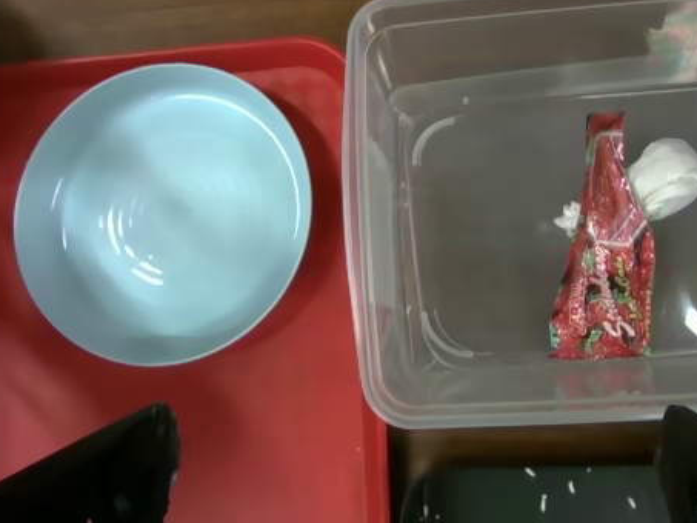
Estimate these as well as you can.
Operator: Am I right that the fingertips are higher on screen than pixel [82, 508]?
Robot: Yes.
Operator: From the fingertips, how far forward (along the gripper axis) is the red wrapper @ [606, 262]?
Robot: Around 166 mm to go.
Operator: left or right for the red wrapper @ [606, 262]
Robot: My answer: right.
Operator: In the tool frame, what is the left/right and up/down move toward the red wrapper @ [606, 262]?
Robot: Move the gripper 100 mm to the right and 48 mm down.
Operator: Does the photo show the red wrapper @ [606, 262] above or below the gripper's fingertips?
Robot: The red wrapper @ [606, 262] appears above the gripper's fingertips in the photo.
